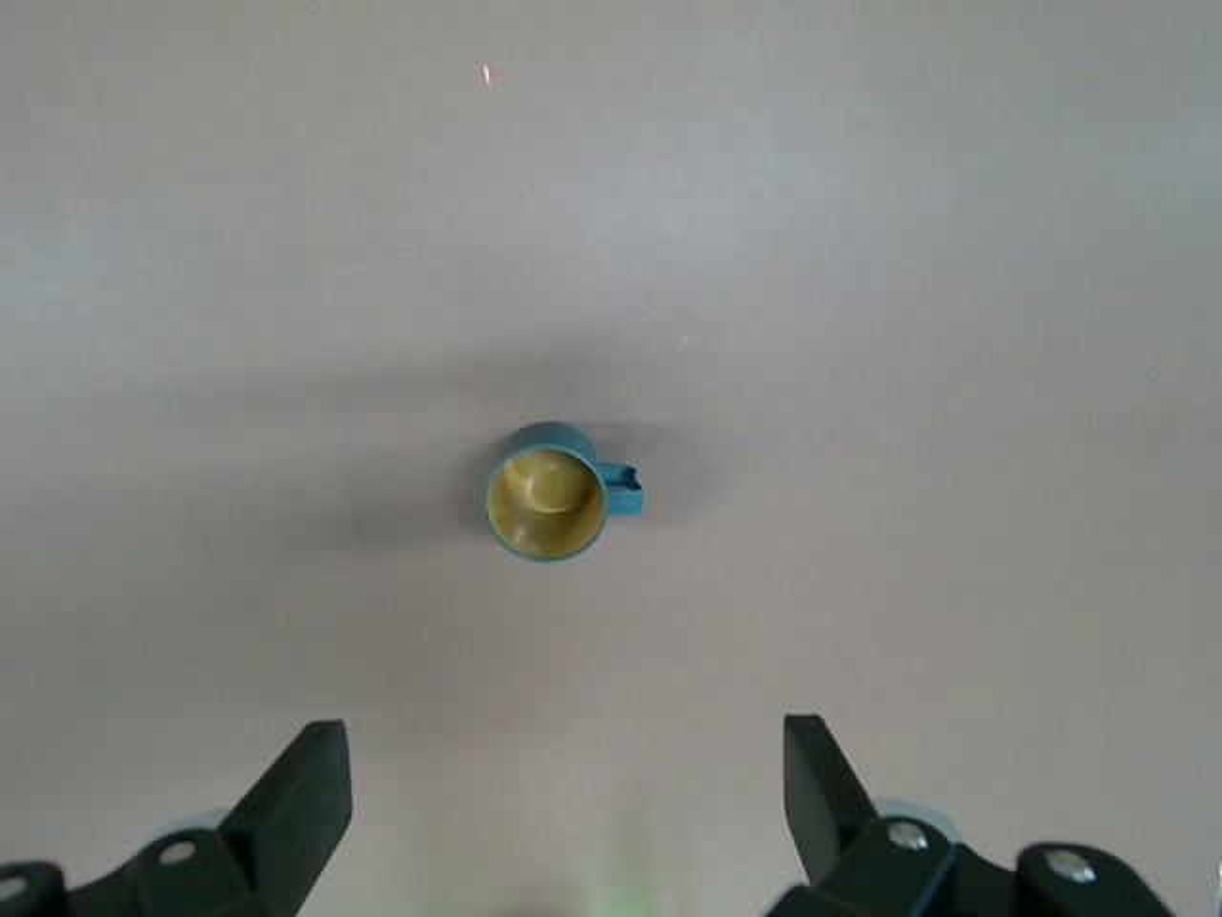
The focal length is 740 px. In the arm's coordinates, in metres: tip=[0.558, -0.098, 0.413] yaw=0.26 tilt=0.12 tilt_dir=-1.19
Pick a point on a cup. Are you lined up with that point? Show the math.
Cup: pixel (548, 491)
Where the gripper would land: (588, 415)
Gap right in the image: about -0.031 m
Gap up in the image: about -0.059 m
Image right, in the arm's axes = (cos(yaw), sin(yaw)) = (cos(0.26), sin(0.26)) = (0.966, 0.257)
Image up, in the arm's axes = (-sin(yaw), cos(yaw)) = (-0.257, 0.966)
Move = gap right * image right + gap up * image up = -0.031 * (0.966, 0.257) + (-0.059) * (-0.257, 0.966) = (-0.015, -0.065) m
Target = tip + move = (0.558, -0.098) + (-0.015, -0.065) = (0.543, -0.163) m
Length of the move = sqrt((-0.015)^2 + (-0.065)^2) = 0.067 m
Lined up (within 0.02 m)? 0.067 >= 0.02, so no
